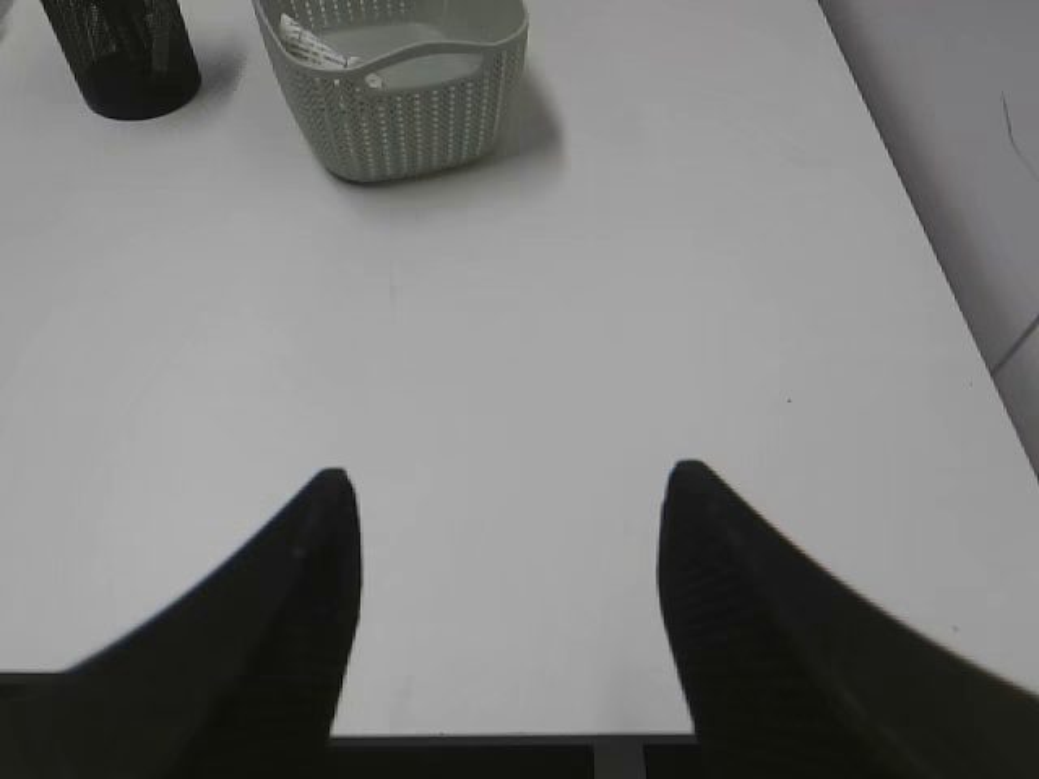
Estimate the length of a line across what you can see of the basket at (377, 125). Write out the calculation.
Actual size ≈ 13.4 cm
Edge pixels: (283, 90), (515, 90)
Size in the image = 515 - 283 = 232 px
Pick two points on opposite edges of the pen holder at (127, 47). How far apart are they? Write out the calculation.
Actual size ≈ 7.4 cm
Edge pixels: (71, 67), (185, 31)
Size in the image = √((185 - 71)² + (67 - 31)²) = 120 px
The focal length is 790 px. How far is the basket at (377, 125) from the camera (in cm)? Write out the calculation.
Distance from the camera = focal length · actual size / size in the image = 790 · 13.4 / 232 = 45.6 cm
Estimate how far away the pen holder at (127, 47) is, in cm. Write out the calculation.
Distance from the camera = focal length · actual size / size in the image = 790 · 7.4 / 120 = 48.7 cm
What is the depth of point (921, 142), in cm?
51.5
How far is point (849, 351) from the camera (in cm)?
42.7
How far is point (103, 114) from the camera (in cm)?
53.1
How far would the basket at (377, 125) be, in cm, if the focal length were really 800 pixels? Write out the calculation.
Distance from the camera = focal length · actual size / size in the image = 800 · 13.4 / 232 = 46.2 cm
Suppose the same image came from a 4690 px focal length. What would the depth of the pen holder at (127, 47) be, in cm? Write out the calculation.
Distance from the camera = focal length · actual size / size in the image = 4690 · 7.4 / 120 = 289.2 cm
